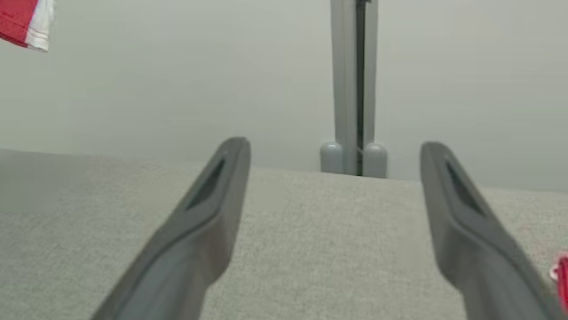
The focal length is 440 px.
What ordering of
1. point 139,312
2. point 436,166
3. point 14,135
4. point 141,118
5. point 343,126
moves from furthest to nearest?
point 14,135 > point 141,118 > point 343,126 > point 436,166 > point 139,312

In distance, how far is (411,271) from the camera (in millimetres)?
290

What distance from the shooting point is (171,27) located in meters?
0.679

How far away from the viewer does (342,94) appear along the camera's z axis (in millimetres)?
653

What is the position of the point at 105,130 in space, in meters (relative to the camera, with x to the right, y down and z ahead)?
(-0.325, -0.056, 0.831)

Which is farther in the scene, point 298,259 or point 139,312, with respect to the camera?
point 298,259

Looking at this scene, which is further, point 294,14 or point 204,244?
point 294,14

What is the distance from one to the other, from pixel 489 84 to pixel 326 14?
0.821 ft

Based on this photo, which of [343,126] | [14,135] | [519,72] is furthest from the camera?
[14,135]

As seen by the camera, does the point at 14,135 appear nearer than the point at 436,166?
No

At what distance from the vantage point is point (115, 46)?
2.392ft

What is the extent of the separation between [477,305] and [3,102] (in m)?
0.990

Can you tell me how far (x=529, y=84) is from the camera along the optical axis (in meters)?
0.557

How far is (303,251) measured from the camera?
0.317 meters

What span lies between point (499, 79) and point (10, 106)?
0.871 metres

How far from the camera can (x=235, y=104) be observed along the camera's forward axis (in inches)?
28.13

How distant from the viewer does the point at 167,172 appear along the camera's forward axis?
453 millimetres

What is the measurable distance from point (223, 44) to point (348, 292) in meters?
0.485

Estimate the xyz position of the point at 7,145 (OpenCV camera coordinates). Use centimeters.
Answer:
(-55.4, -3.2, 93.3)

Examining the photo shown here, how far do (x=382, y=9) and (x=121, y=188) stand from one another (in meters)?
0.396

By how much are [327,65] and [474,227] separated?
22.62 inches

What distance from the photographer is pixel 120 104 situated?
2.588 ft

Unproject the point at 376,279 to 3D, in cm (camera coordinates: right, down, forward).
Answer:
(6.1, 7.8, 28.5)
